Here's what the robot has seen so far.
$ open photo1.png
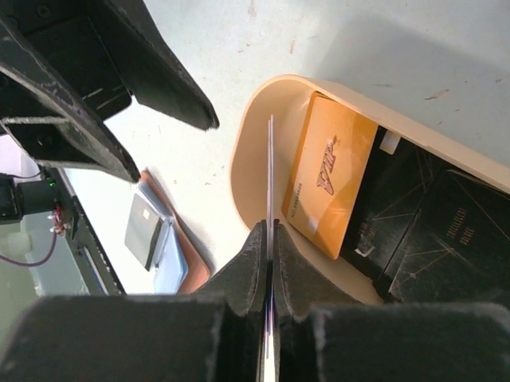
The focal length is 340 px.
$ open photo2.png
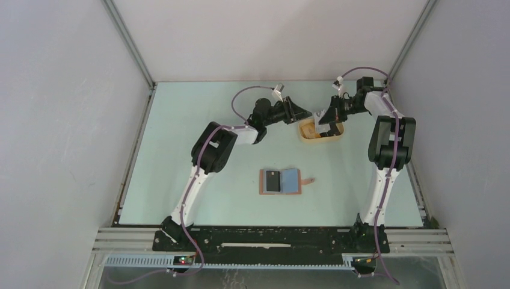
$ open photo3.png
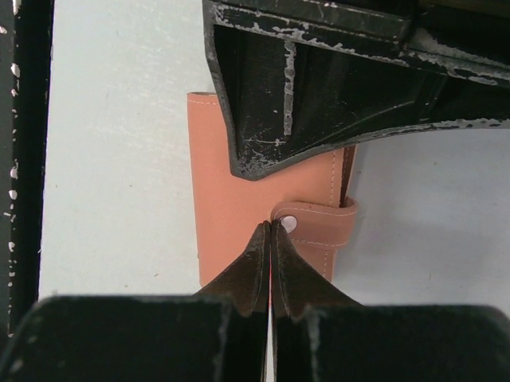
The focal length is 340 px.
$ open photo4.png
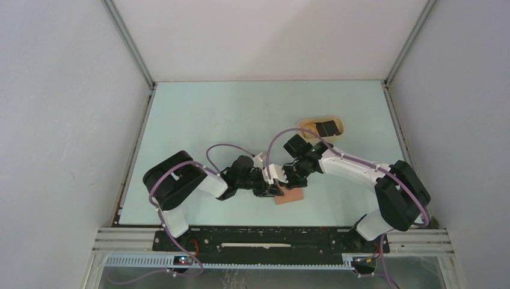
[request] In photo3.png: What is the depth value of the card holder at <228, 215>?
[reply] 16.6 cm
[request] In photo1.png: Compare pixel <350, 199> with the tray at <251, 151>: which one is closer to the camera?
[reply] pixel <350, 199>
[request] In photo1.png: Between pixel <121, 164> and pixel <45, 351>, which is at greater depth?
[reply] pixel <121, 164>
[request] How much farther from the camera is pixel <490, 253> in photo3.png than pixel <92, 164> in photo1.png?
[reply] 4.0 cm
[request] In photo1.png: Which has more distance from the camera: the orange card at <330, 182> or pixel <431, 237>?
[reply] the orange card at <330, 182>
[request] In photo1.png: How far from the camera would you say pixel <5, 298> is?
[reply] 163.0 cm
